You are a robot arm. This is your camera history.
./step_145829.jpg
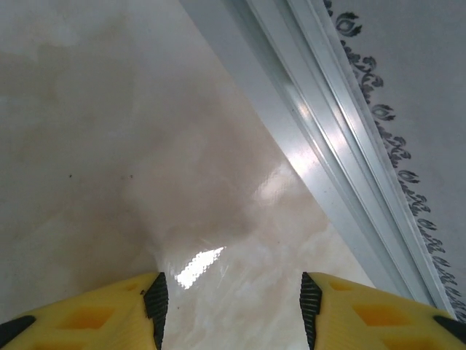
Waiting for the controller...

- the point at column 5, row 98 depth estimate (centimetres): 6.5
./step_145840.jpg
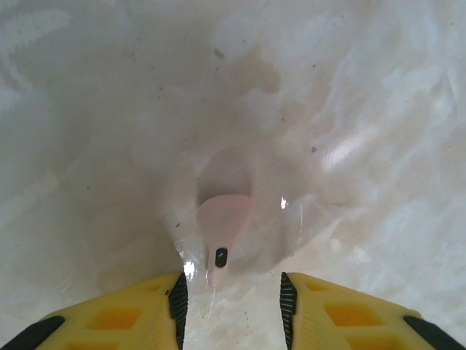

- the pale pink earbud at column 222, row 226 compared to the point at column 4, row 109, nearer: point at column 4, row 109
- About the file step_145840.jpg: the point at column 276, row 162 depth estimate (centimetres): 8.5
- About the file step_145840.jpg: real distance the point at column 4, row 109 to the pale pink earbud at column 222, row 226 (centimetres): 6.2
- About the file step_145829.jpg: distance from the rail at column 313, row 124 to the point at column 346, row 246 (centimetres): 6.0
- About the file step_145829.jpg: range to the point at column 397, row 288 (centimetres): 20.8
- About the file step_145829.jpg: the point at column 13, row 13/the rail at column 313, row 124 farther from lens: rail at column 313, row 124
